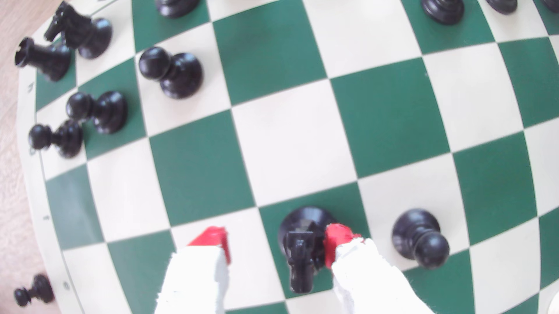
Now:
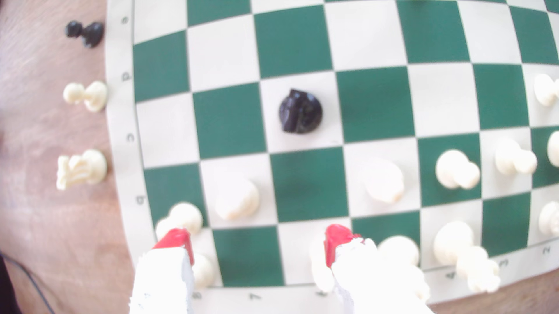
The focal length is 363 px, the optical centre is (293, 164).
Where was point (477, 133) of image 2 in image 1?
out of view
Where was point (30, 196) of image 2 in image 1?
out of view
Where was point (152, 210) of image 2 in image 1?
out of view
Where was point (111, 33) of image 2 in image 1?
[59, 297]
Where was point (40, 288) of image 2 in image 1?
out of view
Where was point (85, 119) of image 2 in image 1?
out of view
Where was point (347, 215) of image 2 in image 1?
out of view
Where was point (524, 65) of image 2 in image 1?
[542, 292]
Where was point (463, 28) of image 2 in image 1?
[474, 289]
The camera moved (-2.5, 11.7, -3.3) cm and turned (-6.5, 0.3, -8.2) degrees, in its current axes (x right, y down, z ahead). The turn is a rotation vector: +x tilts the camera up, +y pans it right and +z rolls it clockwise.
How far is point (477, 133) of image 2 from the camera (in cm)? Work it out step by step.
Same point in image 1: out of view, so can't triangulate
Estimated depth ≈ 16.2 cm
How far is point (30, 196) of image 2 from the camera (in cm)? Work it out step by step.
Same point in image 1: out of view, so can't triangulate
Estimated depth ≈ 20.2 cm
